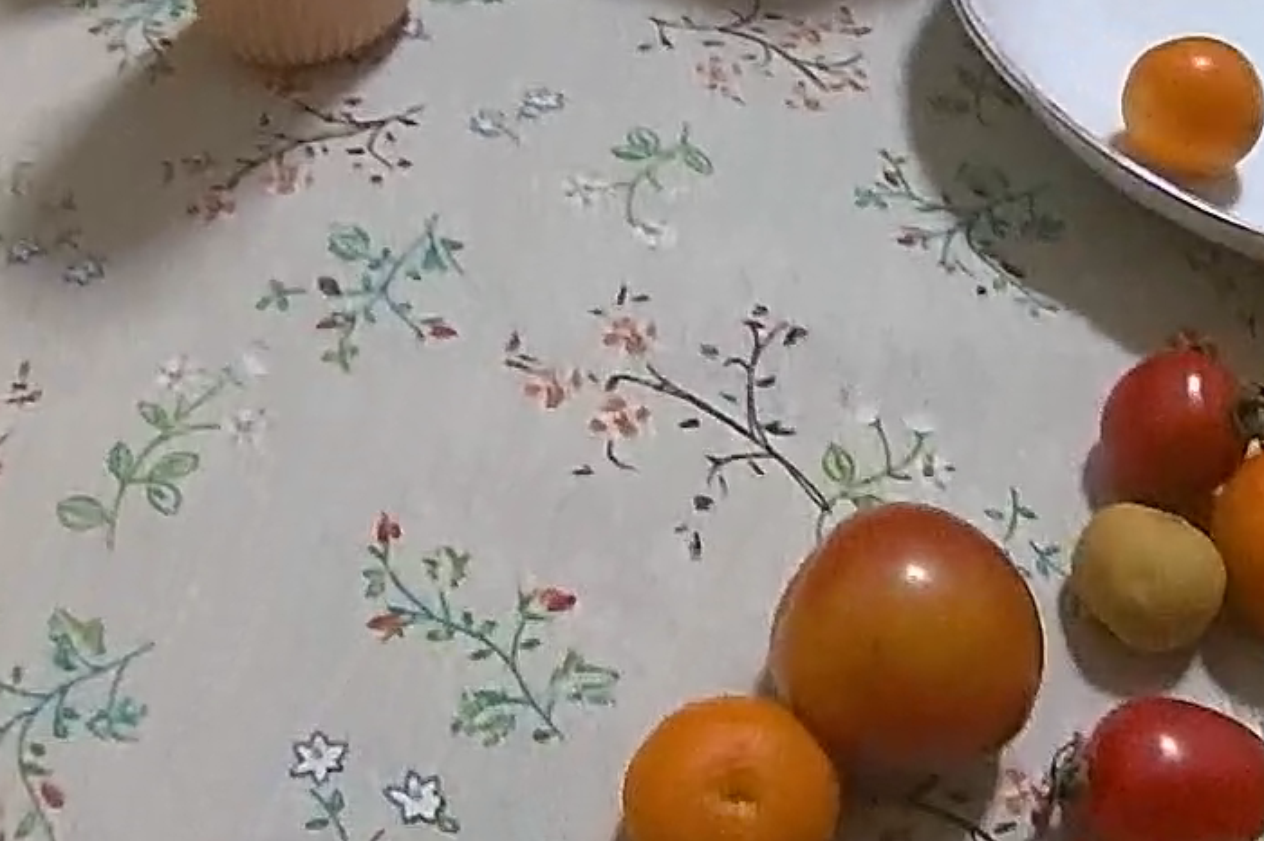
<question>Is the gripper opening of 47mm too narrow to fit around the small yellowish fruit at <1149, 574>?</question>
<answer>nope</answer>
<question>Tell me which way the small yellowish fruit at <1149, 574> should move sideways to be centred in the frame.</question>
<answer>left</answer>
